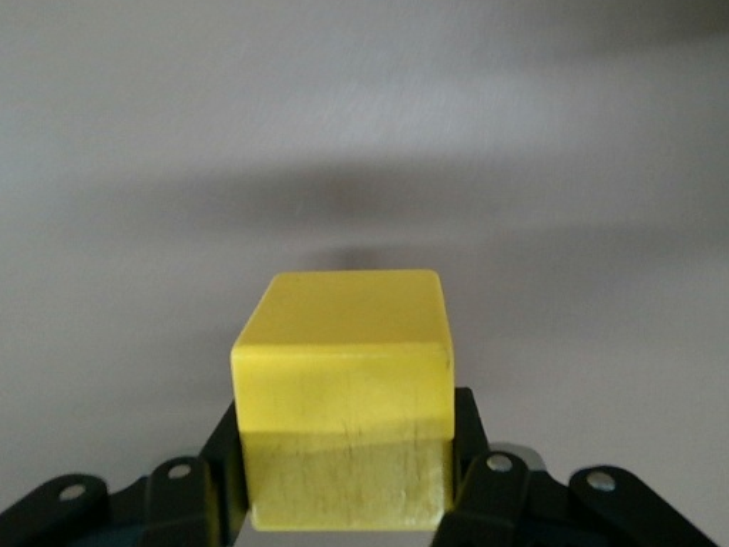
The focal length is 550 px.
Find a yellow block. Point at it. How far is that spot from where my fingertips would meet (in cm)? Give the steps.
Where the fingertips would meet: pixel (354, 415), depth: about 16.4 cm
Yellow block: pixel (345, 353), depth: about 12.3 cm
Forward = object depth - fingertip depth = 12.3 - 16.4 = -4.1 cm
Right of the fingertips: about 0.1 cm
Down from the fingertips: about -2.9 cm
Distance = sqrt(forward^2 + right^2 + down^2) = sqrt((-4.1)^2 + 0.1^2 + (-2.9)^2) = 5.0 cm
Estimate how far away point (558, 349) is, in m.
0.262
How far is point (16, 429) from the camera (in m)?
0.274
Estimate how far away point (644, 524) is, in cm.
9.3
